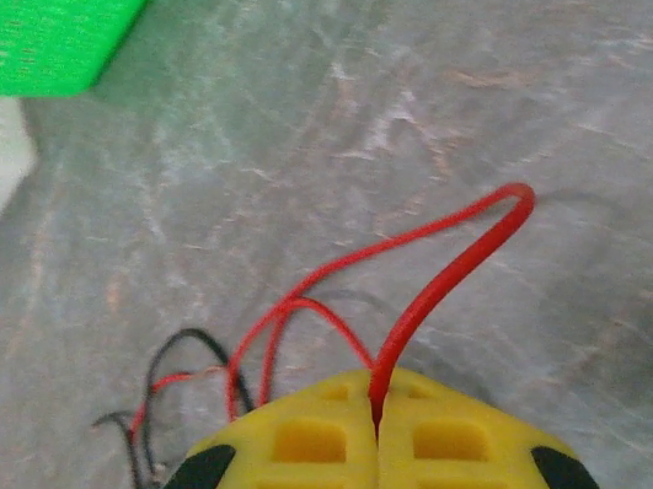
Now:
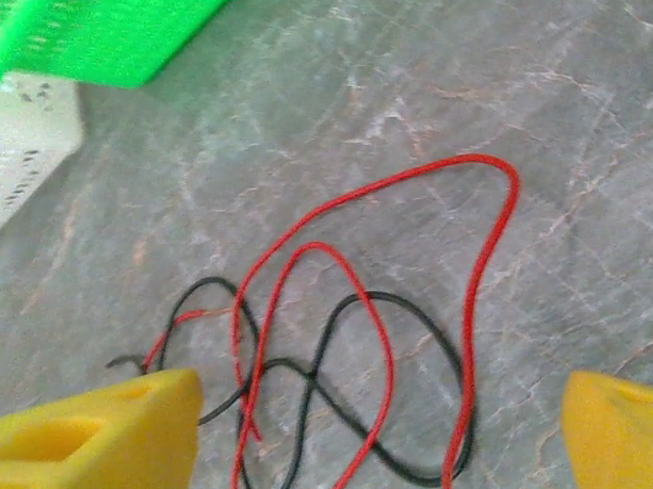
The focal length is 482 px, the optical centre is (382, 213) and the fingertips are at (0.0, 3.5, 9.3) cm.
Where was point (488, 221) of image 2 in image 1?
[558, 270]
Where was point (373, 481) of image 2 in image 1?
out of view
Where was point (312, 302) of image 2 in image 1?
[323, 370]
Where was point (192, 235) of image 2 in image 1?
[167, 276]
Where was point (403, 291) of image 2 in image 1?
[441, 364]
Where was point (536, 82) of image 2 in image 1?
[619, 56]
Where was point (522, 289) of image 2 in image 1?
[619, 374]
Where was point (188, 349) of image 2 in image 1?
[182, 415]
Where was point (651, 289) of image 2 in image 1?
out of view
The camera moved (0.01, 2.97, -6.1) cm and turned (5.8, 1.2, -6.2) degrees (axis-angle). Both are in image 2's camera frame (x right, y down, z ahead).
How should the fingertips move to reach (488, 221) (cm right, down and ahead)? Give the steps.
Match in image 1: (558, 270)
Lens distortion: small
Without the rotation = (558, 270) rotated by (-5.8, -1.2, 6.2) degrees = (540, 338)
Disparity in y = 338 − 221 = 117 px
Pixels from centre = 338 − 213 = 125 px
Depth = (focal length × move down − pixels from centre × move ahead) ÷ disparity = (482 × 2.97 − 125 × (-6.1)) ÷ 117 = (1431.54 − (-762.5)) ÷ 117 = 2194.04 ÷ 117 = 18.8 cm
Right of the camera = (x − centre x) × depth ÷ focal length = (488 − 382) × 18.8 ÷ 482 = 4.1 cm
Down from the camera = (y − centre y) × depth ÷ focal length = (221 − 213) × 18.8 ÷ 482 = 0.3 cm
Offset = (right, down, depth) − fingertips = (4.1, 0.3, 18.8) − (0.0, 3.5, 9.3) = (4.1, -3.2, 9.5) cm
Is that point where the fingertips would close? no
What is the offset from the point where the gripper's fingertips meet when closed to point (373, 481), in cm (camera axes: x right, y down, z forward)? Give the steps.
Match in image 1: out of view, so can't triangulate
Depth ≈ 19.9 cm
Right of the camera = (x − centre x) × depth ÷ focal length = (373 − 382) × 19.9 ÷ 482 = -0.4 cm
Down from the camera = (y − centre y) × depth ÷ focal length = (481 − 213) × 19.9 ÷ 482 = 11.1 cm
Offset = (right, down, depth) − fingertips = (-0.4, 11.1, 19.9) − (0.0, 3.5, 9.3) = (-0.4, 7.6, 10.6) cm
Is that point where the fingertips would close? no
